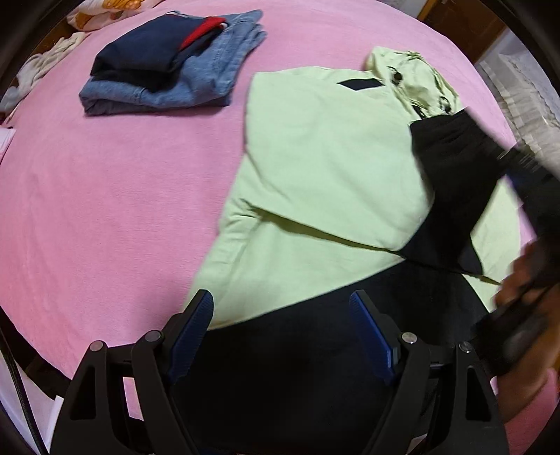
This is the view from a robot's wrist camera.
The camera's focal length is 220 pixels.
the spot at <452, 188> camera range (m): 0.18
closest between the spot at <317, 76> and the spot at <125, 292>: spot at <125, 292>
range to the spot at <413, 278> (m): 0.19
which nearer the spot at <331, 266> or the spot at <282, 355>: spot at <282, 355>
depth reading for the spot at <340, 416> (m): 0.15
